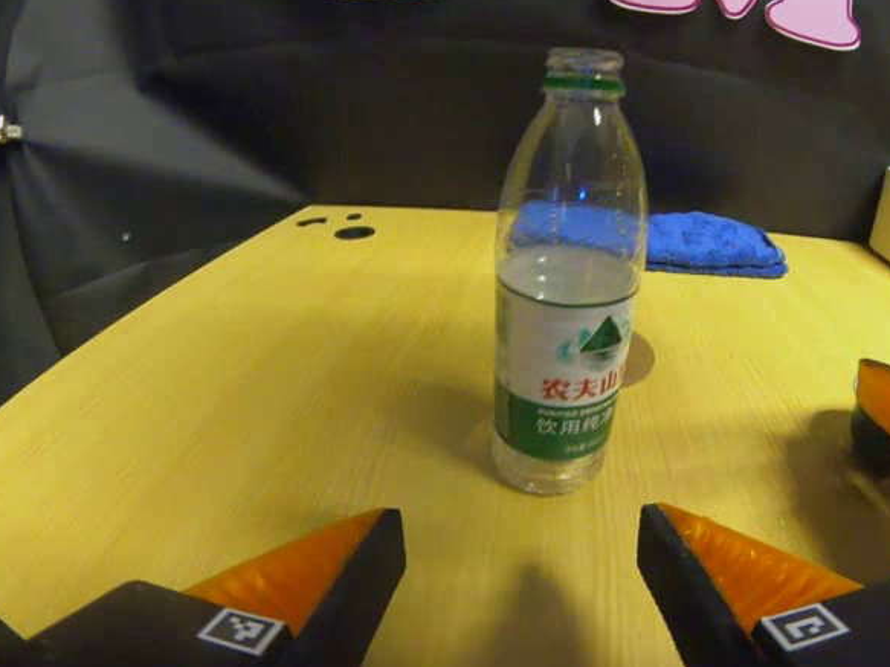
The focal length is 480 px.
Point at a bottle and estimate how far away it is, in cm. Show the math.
Position in the image: (570, 249)
Opposite edges: (495, 270), (641, 272)
Span in pixels = √((641 - 495)² + (272 - 270)²) = 146 px
Real span ≈ 5.7 cm
Distance = focal length · real span / span in pixels = 480 · 5.7 / 146 = 18.7 cm
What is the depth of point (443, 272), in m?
0.463
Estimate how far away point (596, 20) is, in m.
0.473
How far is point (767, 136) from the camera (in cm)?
54.4
